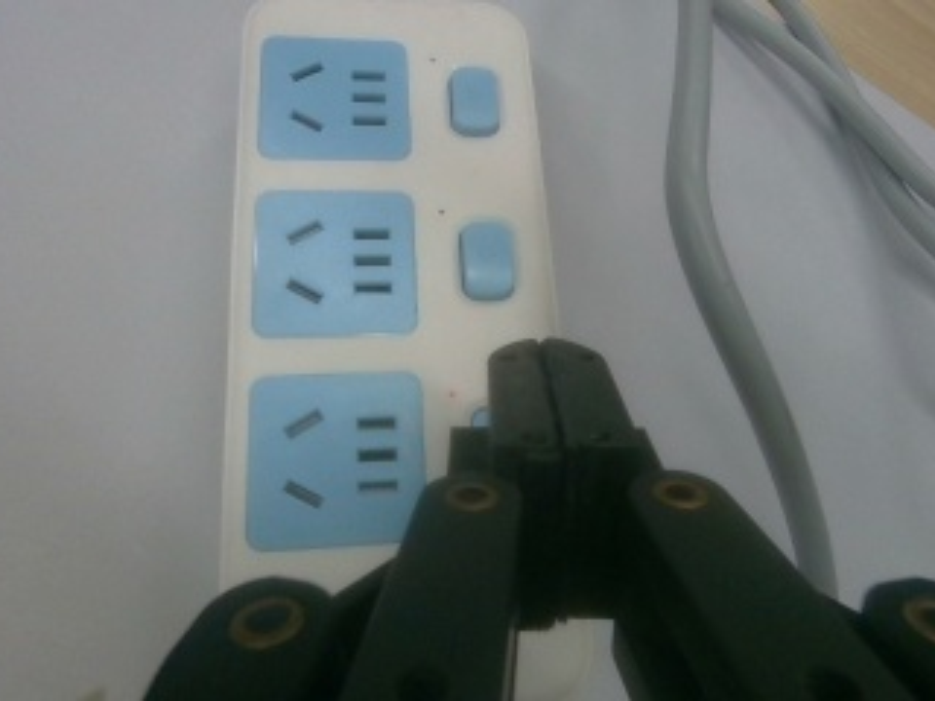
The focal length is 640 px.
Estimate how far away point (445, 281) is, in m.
0.139
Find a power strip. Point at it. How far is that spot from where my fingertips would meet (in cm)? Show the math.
Where the fingertips would meet: pixel (534, 387), depth ≈ 11.2 cm
Power strip: pixel (392, 270), depth ≈ 13.8 cm
Forward = object depth − fingertip depth = 13.8 − 11.2 = 2.6 cm
Right of the fingertips ≈ -2.9 cm
Down from the fingertips ≈ -2.4 cm
Straight-line distance = √(forward² + right² + down²) = √(2.6² + (-2.9)² + (-2.4)²) = 4.6 cm
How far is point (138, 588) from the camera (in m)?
0.139
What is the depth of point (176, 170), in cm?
16.8
